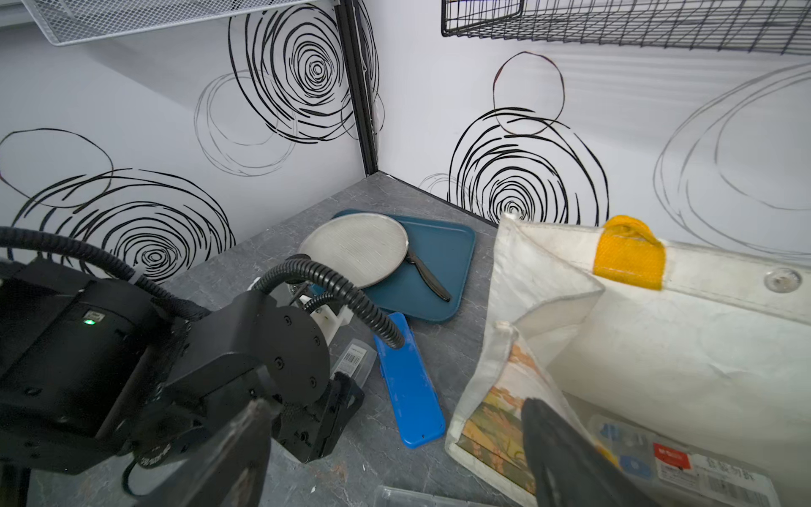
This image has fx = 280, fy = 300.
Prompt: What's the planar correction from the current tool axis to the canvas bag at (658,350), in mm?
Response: It's 187 mm to the right and 62 mm down in the gripper's frame.

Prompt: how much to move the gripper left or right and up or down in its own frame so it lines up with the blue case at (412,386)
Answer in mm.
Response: To line the gripper up with the blue case at (412,386) in its own frame, it should move 16 mm to the right and 194 mm down.

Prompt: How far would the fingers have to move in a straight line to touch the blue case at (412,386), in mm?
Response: Something like 259 mm.

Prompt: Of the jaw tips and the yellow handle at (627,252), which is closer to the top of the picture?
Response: The yellow handle at (627,252) is nearer the top of the picture than the jaw tips.

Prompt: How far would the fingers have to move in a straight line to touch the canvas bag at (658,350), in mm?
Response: Something like 218 mm.

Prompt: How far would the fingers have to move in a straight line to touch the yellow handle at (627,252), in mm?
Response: Something like 197 mm.

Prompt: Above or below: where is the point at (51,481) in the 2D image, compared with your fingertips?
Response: In the 2D image, the point at (51,481) is below the fingertips.

